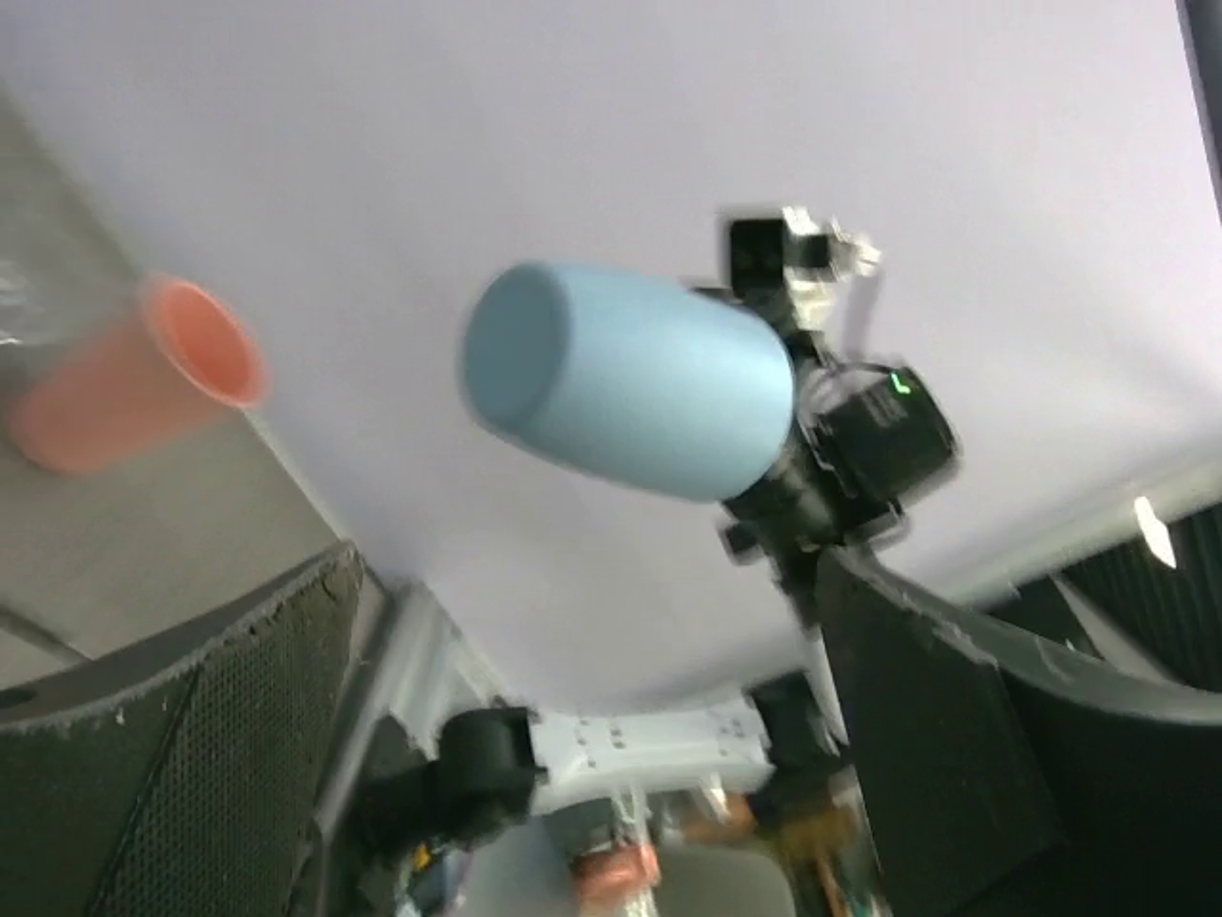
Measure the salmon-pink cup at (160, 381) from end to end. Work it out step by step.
True size ≈ 14.4 cm
Edge pixels: (58, 471), (233, 317)
Size in pixels = √((233 - 58)² + (471 - 317)²) = 233 px
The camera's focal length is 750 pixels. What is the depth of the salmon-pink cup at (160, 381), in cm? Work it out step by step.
Distance from the camera = focal length × true size / size in pixels = 750 × 14.4 / 233 = 46.4 cm
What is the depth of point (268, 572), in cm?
60.7
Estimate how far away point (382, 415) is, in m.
0.778
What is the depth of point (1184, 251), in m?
0.756
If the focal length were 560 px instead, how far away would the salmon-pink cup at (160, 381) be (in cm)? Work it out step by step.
Distance from the camera = focal length × true size / size in pixels = 560 × 14.4 / 233 = 34.6 cm
